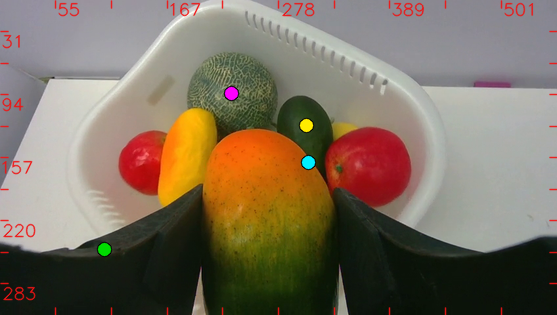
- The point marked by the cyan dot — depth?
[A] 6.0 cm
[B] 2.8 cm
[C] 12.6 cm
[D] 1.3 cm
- [C]
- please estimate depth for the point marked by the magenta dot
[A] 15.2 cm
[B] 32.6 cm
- [B]
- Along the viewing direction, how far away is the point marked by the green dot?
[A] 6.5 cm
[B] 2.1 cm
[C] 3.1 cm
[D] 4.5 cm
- [A]
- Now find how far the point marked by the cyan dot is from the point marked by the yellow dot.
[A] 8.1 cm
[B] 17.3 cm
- [B]
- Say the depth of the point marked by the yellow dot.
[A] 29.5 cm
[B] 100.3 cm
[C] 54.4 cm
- [A]
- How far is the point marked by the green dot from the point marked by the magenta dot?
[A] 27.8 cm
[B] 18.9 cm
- [A]
